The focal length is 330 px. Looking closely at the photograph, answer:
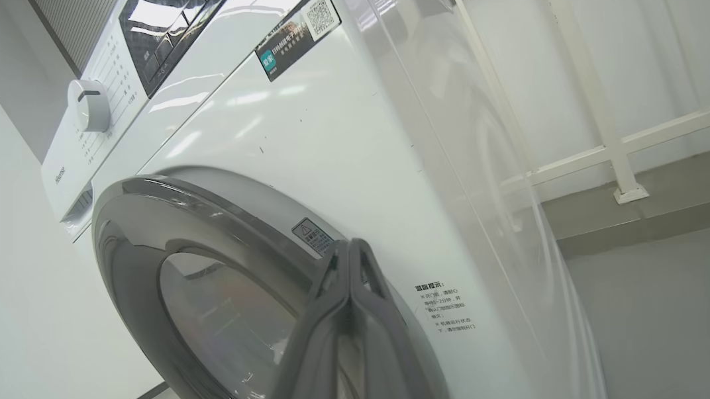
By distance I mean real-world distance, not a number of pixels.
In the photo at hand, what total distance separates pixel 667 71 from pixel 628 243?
46.5cm

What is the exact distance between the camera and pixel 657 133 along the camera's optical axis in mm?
904

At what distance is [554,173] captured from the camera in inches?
41.87

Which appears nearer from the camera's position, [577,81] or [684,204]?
[684,204]

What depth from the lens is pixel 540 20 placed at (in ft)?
3.185

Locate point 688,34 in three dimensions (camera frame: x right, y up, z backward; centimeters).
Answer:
(83.2, 41.5, -83.2)

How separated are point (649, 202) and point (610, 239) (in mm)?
144

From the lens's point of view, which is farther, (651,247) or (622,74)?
(622,74)

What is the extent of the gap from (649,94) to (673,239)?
40.6cm

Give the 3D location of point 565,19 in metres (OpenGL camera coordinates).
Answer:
(0.569, 0.489, -0.927)

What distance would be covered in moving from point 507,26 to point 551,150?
1.320ft

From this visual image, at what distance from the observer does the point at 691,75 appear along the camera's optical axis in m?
0.859

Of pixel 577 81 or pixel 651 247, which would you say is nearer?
pixel 651 247

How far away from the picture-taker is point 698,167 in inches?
35.73

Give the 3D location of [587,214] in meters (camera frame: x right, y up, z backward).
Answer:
(0.695, -0.045, -0.995)

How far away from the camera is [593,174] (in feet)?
3.535

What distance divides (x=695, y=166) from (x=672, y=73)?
0.876 feet

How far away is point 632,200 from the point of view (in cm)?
94.2

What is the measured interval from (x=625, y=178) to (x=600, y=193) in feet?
0.250

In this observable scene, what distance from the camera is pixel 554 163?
1.072 m

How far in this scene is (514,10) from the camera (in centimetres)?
99.0
